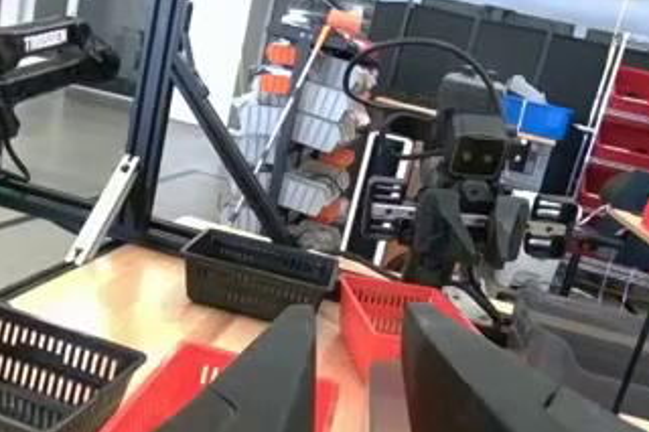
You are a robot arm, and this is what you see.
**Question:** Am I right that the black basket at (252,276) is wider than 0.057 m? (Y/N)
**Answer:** Y.

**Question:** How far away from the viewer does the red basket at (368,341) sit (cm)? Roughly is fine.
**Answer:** I'd estimate 55 cm.

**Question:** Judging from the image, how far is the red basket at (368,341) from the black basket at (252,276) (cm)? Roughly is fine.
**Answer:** It comes to 14 cm.

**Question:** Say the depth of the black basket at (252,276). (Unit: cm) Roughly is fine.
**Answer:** Estimated at 64 cm.

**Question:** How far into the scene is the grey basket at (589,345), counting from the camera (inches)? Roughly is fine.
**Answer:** I'd say 24 in.

